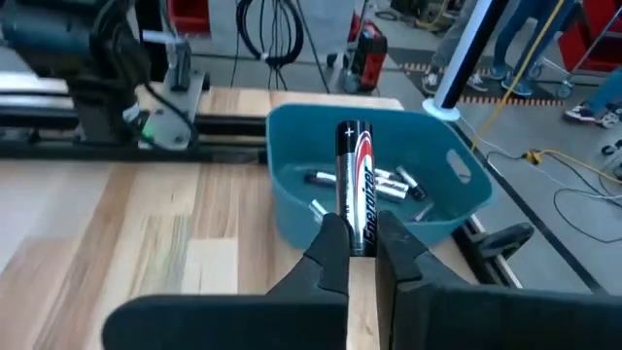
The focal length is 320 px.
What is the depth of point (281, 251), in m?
0.290
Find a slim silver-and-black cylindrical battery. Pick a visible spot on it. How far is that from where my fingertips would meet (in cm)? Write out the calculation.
Where the fingertips would meet: pixel (346, 230), depth ≈ 10.9 cm
Slim silver-and-black cylindrical battery: pixel (355, 150), depth ≈ 11.3 cm
Ahead = object depth - fingertip depth = 11.3 - 10.9 = 0.4 cm
Right of the fingertips ≈ 0.4 cm
Down from the fingertips ≈ -2.8 cm
Straight-line distance = sqrt(ahead^2 + right^2 + down^2) = sqrt(0.4^2 + 0.4^2 + (-2.8)^2) = 2.9 cm
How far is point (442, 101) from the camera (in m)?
2.352
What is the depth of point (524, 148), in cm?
222.6
